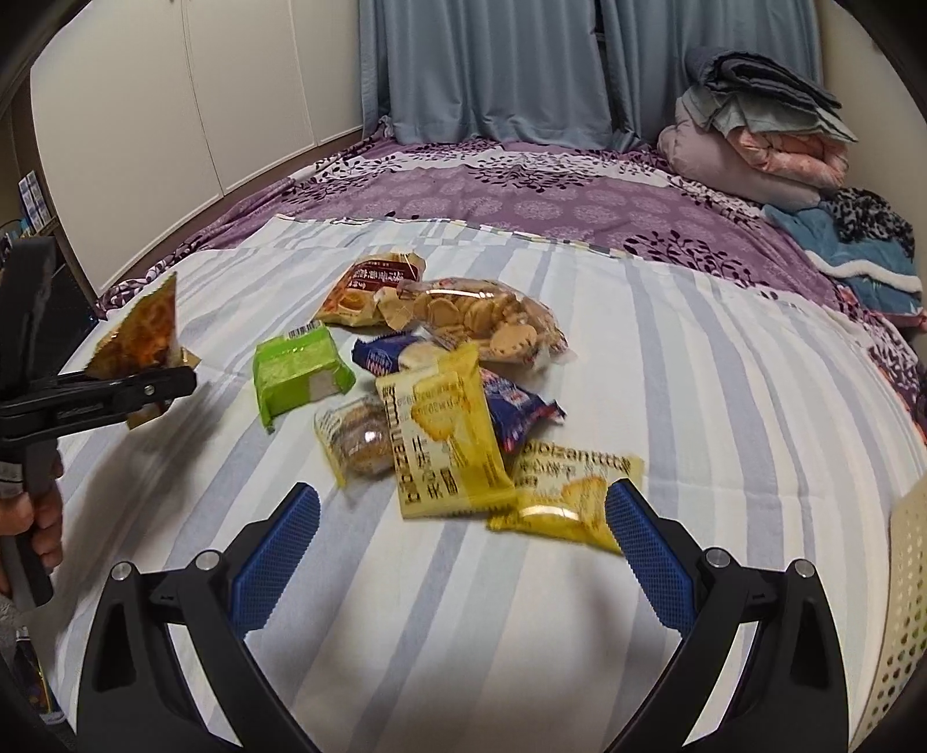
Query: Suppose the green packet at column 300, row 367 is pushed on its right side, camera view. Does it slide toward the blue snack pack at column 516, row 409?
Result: no
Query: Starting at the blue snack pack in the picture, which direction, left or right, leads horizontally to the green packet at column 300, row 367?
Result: left
